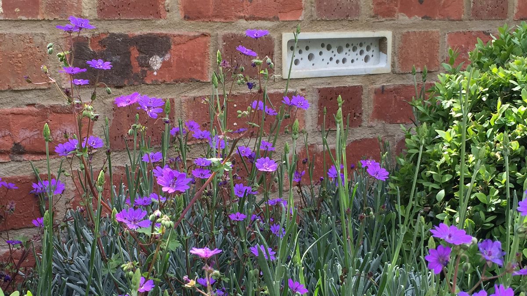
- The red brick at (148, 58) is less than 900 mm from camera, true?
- No.
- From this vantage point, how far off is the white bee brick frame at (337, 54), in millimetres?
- 1509 mm.
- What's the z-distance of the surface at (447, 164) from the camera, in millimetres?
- 1208 mm.
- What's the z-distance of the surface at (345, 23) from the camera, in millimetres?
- 1480 mm.
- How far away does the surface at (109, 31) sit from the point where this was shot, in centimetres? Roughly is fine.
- 129 cm.
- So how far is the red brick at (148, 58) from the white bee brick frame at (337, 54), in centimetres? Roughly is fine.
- 35 cm.
